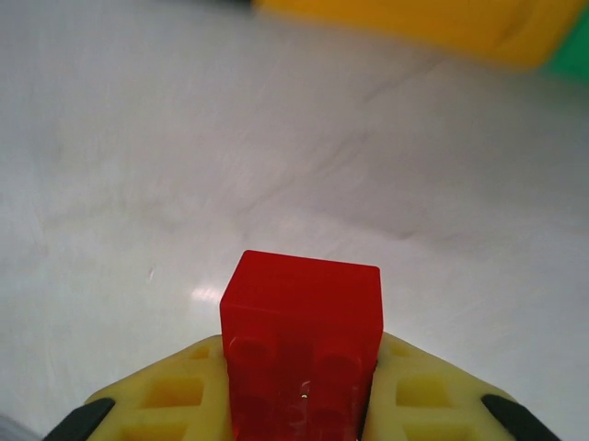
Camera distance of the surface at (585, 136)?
The photo places the surface at (585, 136) at a depth of 15.8 centimetres.
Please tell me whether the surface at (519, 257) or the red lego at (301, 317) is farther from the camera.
Of the surface at (519, 257) and the red lego at (301, 317), the one sitting further away is the surface at (519, 257).
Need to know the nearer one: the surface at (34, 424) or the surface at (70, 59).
Looking at the surface at (34, 424) and the surface at (70, 59), the camera sits closer to the surface at (70, 59).
